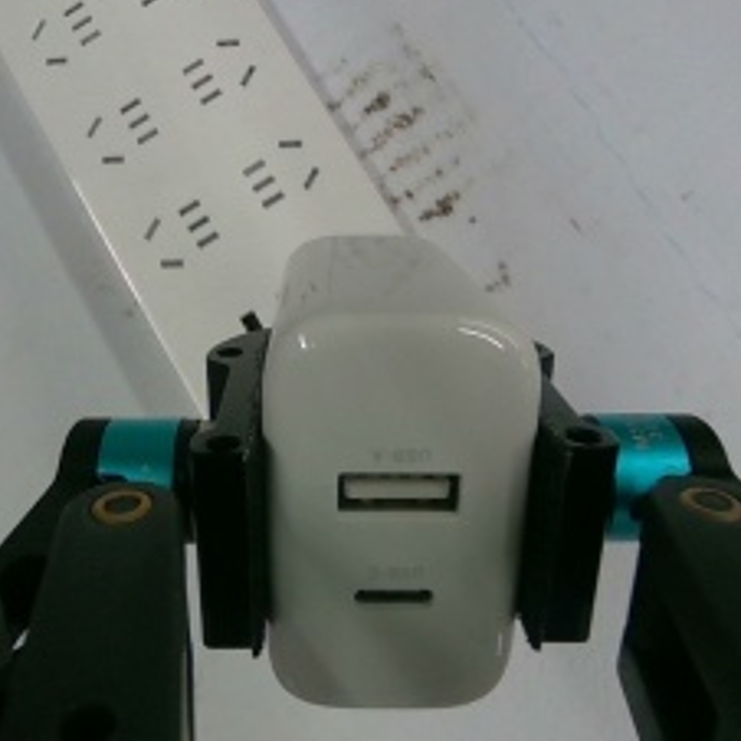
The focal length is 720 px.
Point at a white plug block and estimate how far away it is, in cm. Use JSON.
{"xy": [401, 372], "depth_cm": 7.7}
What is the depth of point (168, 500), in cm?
7.2
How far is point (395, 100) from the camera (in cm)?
26.2
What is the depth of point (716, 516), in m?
0.07
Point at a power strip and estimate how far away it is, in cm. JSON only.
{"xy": [195, 139], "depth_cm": 23.9}
